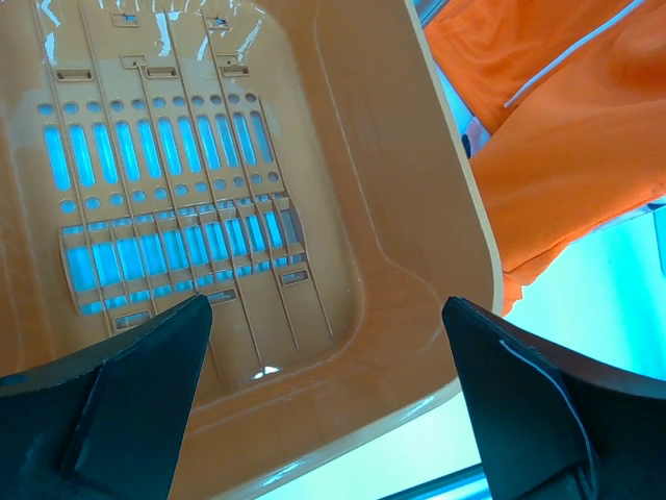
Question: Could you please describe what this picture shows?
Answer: The picture shows an empty plastic container with slots and round holes in its base, viewed from above between two dark gripper fingers, with a piece of fabric bearing a pale cord beside it.

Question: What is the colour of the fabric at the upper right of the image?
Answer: The fabric is bright orange.

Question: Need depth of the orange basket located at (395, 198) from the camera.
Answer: 12.0 in.

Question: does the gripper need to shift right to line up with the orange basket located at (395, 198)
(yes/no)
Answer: Yes.

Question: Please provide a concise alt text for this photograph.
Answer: An empty plastic basket with a slotted base sits between two dark gripper fingers.

